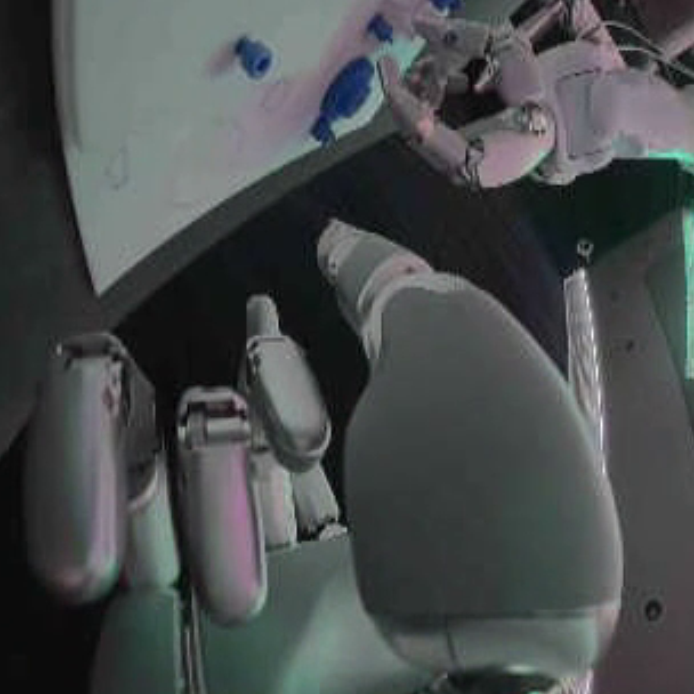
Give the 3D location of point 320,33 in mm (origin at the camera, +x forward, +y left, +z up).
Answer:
(159, 17, 163)

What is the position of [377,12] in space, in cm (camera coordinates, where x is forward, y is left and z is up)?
(18.5, -2.4, 20.9)

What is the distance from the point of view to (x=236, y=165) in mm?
216

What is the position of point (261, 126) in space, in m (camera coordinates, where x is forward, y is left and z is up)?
(0.202, 0.064, 0.132)

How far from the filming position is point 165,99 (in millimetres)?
108

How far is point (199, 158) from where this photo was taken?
6.63 inches

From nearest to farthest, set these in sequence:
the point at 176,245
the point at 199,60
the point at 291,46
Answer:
1. the point at 199,60
2. the point at 291,46
3. the point at 176,245

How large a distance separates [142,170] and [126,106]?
4.2 centimetres

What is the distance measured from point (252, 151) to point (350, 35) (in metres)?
0.11

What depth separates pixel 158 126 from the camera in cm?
11.8

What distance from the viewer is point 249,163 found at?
0.23 metres

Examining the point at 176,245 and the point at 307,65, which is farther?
the point at 176,245

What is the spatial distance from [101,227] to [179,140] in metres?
0.06

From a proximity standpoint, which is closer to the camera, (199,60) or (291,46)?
(199,60)

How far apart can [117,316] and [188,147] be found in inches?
5.91

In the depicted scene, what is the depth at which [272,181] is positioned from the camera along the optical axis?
1.054ft

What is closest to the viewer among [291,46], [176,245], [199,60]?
[199,60]

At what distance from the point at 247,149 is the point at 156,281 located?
0.446 ft

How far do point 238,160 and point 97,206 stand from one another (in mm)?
120

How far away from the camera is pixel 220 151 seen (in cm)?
18.3

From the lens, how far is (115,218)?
0.14 m

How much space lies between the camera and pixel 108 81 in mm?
76
